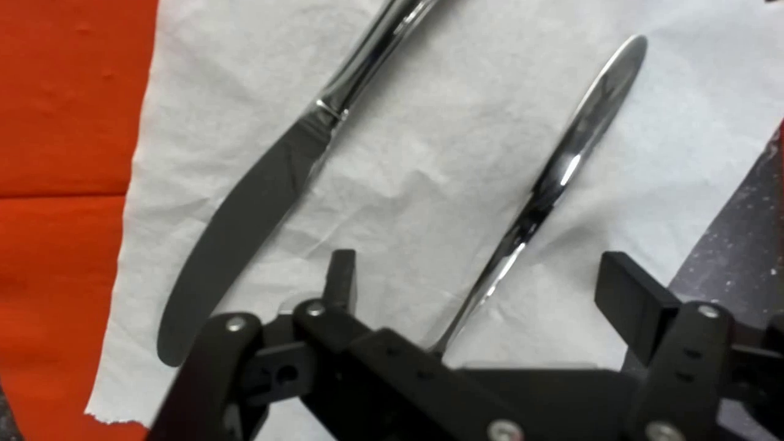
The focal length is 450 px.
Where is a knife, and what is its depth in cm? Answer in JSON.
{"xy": [254, 209], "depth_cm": 16.7}
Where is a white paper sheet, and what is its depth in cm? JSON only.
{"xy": [444, 143], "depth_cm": 15.6}
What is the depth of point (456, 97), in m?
0.15
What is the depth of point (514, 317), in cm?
17.6
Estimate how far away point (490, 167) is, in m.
0.16
